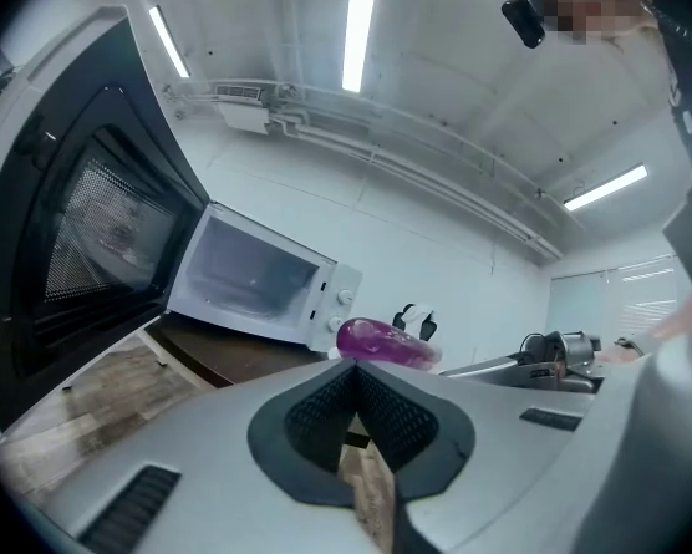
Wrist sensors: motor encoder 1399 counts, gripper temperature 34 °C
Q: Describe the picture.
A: A wide-angle view past a gripper's dark jaws shows a white microwave with its door open, a shiny purple object beside it, and a white room with pipes along the wall.
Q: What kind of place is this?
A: It is an indoor room with white walls, a wood-look floor and bright strip lights on the ceiling.
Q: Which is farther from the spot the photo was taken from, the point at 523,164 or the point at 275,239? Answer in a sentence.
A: I think the point at 523,164.
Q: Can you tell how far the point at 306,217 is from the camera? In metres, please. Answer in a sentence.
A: The camera is 2.48 m from the point at 306,217.
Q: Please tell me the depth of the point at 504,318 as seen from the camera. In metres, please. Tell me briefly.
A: Roughly 2.47 m.
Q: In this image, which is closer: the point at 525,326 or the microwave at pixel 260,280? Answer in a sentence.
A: The microwave at pixel 260,280 sits closer.
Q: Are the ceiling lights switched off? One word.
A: No
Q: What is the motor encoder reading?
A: The motor encoder reads 1399 counts.
